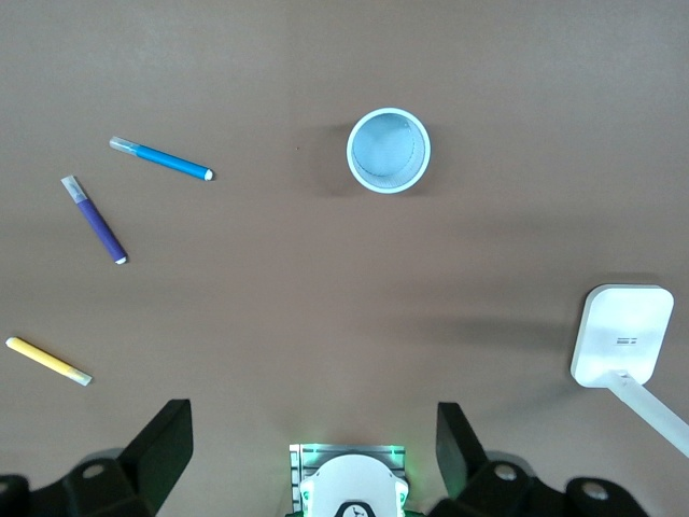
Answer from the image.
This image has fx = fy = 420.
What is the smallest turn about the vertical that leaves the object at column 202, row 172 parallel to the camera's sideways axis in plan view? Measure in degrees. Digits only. 19
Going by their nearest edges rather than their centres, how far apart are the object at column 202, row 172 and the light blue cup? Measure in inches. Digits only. 7.3
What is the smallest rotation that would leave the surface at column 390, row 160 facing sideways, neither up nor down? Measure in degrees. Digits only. 84
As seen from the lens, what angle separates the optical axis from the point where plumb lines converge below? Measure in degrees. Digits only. 19
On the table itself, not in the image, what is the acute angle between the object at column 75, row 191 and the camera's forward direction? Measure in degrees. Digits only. 29
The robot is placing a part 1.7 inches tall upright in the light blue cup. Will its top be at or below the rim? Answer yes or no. Yes.
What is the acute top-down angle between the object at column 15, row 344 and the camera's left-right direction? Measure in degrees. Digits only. 35
